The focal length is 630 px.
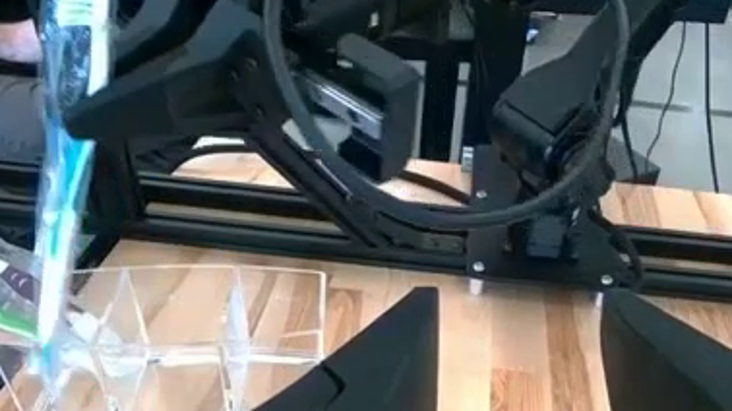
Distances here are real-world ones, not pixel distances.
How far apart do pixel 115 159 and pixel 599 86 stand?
379mm

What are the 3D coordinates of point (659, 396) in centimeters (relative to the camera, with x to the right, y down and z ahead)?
(3.7, 2.4, 7.6)

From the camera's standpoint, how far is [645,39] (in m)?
0.443

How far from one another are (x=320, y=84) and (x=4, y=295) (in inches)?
8.26

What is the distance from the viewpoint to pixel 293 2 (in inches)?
10.18

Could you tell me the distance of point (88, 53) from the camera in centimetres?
24.5

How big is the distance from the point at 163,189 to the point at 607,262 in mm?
399

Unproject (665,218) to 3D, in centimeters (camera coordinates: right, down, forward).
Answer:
(30.2, 1.3, 60.0)

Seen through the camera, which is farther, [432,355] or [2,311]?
[2,311]

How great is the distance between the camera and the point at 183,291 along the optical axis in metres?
0.518

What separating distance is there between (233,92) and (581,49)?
28.3 centimetres

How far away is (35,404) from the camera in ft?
1.411

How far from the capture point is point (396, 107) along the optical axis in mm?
239

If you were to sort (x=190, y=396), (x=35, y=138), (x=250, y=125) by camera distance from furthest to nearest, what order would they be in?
(x=35, y=138) > (x=190, y=396) > (x=250, y=125)

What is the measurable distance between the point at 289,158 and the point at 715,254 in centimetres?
39.0

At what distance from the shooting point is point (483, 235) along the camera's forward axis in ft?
1.758

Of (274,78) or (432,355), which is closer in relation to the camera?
(432,355)

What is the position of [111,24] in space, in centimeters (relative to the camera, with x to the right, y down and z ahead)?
(-9.3, -6.7, 24.9)

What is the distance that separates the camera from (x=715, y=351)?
7.3cm

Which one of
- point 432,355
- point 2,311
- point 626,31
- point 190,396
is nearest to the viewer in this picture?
point 432,355

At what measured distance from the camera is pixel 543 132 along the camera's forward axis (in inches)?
17.33
